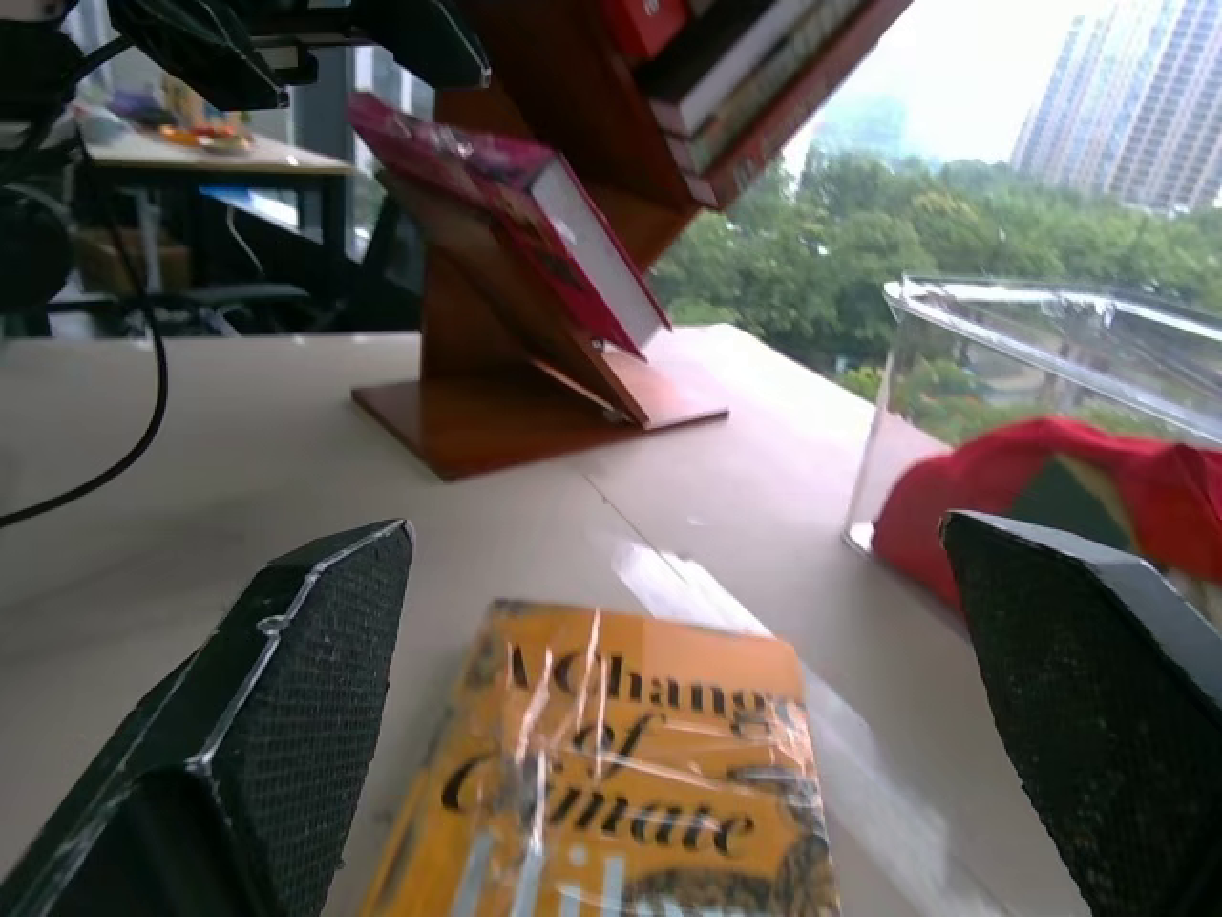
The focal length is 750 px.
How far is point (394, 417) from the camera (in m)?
0.547
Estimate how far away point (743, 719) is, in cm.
30.8
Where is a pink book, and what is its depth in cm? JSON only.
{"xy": [516, 180], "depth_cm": 37.7}
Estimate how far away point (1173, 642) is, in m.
0.063
